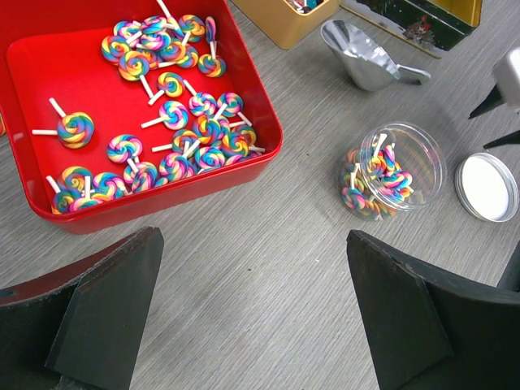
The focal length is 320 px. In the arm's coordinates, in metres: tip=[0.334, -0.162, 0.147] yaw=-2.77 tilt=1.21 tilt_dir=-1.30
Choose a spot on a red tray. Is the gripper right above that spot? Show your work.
Red tray: pixel (60, 64)
Spot straight below the gripper: (216, 265)
Gap right in the picture ≈ -0.145 m
Gap up in the picture ≈ 0.169 m
Picture right, in the arm's axes = (cos(yaw), sin(yaw)) = (cos(-2.77), sin(-2.77)) = (-0.932, -0.363)
Picture up, in the arm's axes = (-sin(yaw), cos(yaw)) = (0.363, -0.932)
Move = gap right · picture right + gap up · picture up = -0.145 · (-0.932, -0.363) + 0.169 · (0.363, -0.932) = (0.196, -0.105) m
Target = tip + move = (0.334, -0.162) + (0.196, -0.105) = (0.530, -0.267) m
Distance to move = √(0.196² + (-0.105)²) = 0.222 m
Lined up (within 0.02 m)? 0.222 ≥ 0.02, so no
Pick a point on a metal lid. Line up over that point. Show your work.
Metal lid: pixel (486, 187)
Spot straight below the gripper: (216, 265)
Gap right in the picture ≈ 0.323 m
Gap up in the picture ≈ 0.099 m
Picture right, in the arm's axes = (cos(yaw), sin(yaw)) = (cos(-2.77), sin(-2.77)) = (-0.932, -0.363)
Picture up, in the arm's axes = (-sin(yaw), cos(yaw)) = (0.363, -0.932)
Move = gap right · picture right + gap up · picture up = 0.323 · (-0.932, -0.363) + 0.099 · (0.363, -0.932) = (-0.265, -0.210) m
Target = tip + move = (0.334, -0.162) + (-0.265, -0.210) = (0.069, -0.372) m
Distance to move = √((-0.265)² + (-0.210)²) = 0.338 m
Lined up to begin with (within 0.02 m)? 0.338 ≥ 0.02, so no
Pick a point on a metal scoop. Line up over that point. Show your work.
Metal scoop: pixel (367, 62)
Spot straight below the gripper: (216, 265)
Gap right in the picture ≈ 0.136 m
Gap up in the picture ≈ 0.195 m
Picture right, in the arm's axes = (cos(yaw), sin(yaw)) = (cos(-2.77), sin(-2.77)) = (-0.932, -0.363)
Picture up, in the arm's axes = (-sin(yaw), cos(yaw)) = (0.363, -0.932)
Move = gap right · picture right + gap up · picture up = 0.136 · (-0.932, -0.363) + 0.195 · (0.363, -0.932) = (-0.056, -0.231) m
Target = tip + move = (0.334, -0.162) + (-0.056, -0.231) = (0.278, -0.393) m
Distance to move = √((-0.056)² + (-0.231)²) = 0.238 m
Lined up to begin with (within 0.02 m)? 0.238 ≥ 0.02, so no
